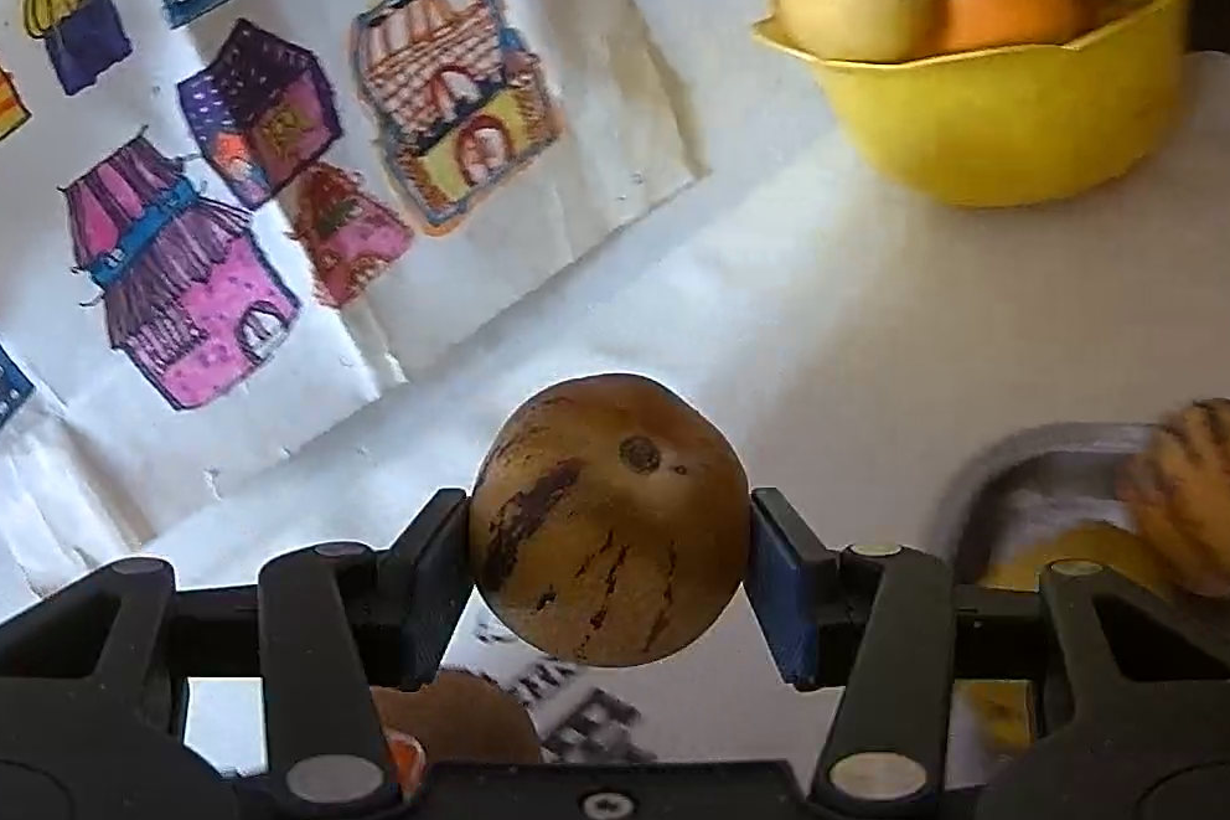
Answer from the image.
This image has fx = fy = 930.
In the camera image, which way does the gripper travel when it goes straight from the large yellow fruit near (608,527) over to the small striped fruit near (1214,499): right or left? Right
With only the camera's flash lighting them and equally reflective surfaces, which should I tell someone will look dimmer, the large yellow fruit near (608,527) or the small striped fruit near (1214,499)? The small striped fruit
Which side edge of the image, left or right, would the yellow bowl near (1028,124) reach first if pushed sideways along the shortest route out? Right
For the large yellow fruit near (608,527) and the small striped fruit near (1214,499) to be equally far from the camera by moving only the small striped fruit near (1214,499), should the small striped fruit near (1214,499) go toward the camera or away from the camera? Toward the camera
After rotating the photo 90 degrees counterclockwise, is the large yellow fruit near (608,527) higher or lower than the small striped fruit near (1214,499)? Lower
Should the camera swing left or right to bring the yellow bowl near (1028,124) toward the centre of the view? Right
